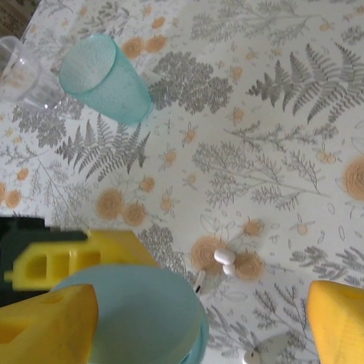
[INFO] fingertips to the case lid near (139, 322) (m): left 0.020, down 0.008, back 0.002
